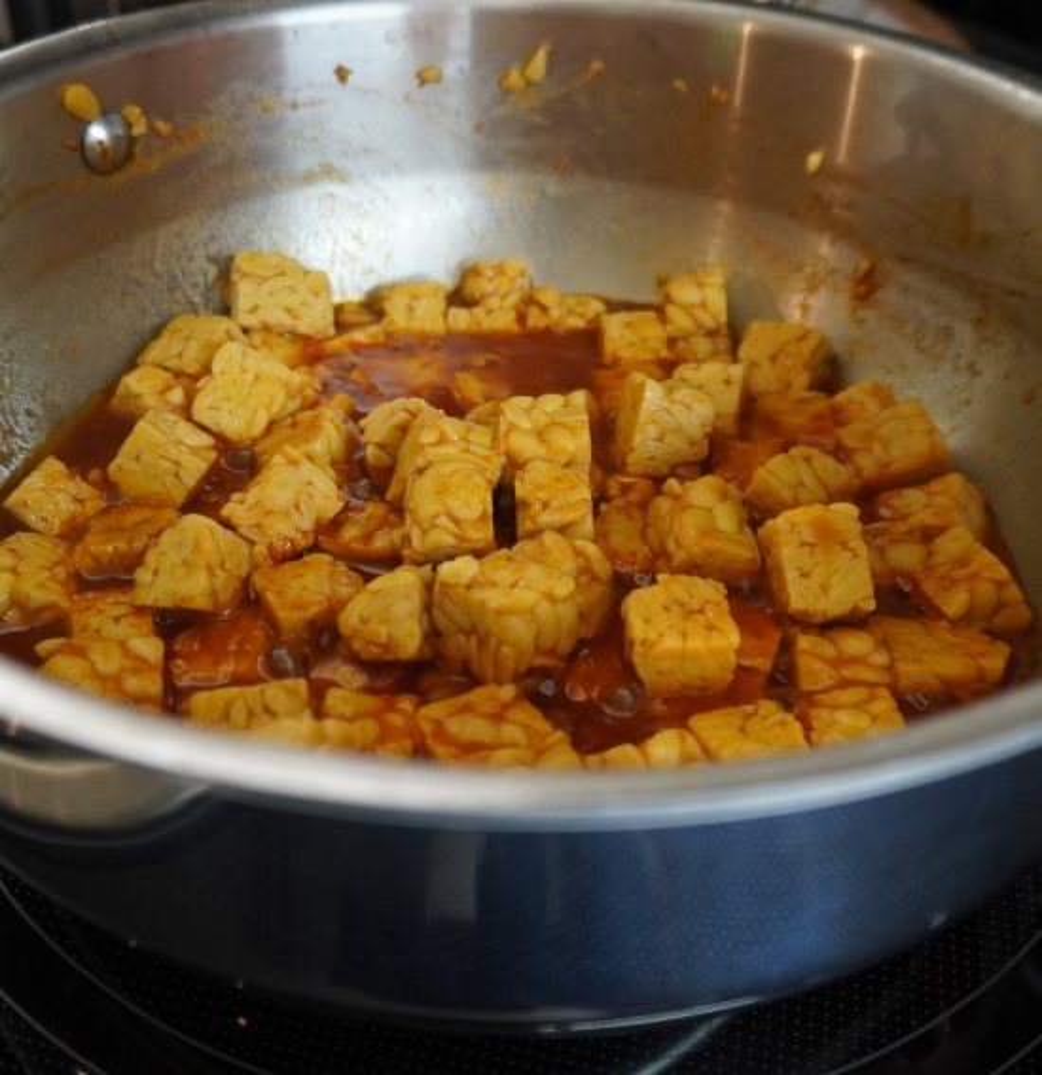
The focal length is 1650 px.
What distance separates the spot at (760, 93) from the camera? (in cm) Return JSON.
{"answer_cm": 36.7}

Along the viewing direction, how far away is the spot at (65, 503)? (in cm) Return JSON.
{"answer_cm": 32.6}

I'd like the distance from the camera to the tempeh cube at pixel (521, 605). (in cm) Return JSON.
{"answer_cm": 28.8}

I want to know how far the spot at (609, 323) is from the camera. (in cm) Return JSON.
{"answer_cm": 37.6}

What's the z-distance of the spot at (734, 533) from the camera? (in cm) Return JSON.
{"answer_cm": 31.7}

